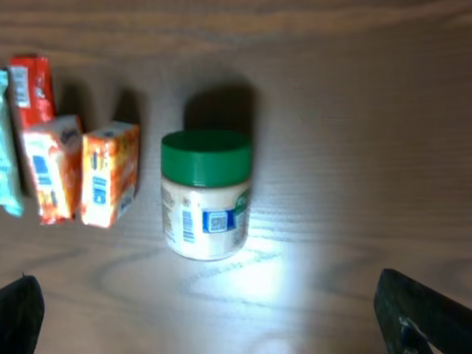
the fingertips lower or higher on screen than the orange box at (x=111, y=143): lower
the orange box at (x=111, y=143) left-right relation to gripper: left
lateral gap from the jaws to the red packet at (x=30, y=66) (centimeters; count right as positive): -14.5
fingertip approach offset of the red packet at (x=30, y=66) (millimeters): 214
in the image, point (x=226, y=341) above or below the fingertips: below
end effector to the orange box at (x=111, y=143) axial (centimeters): 15.3
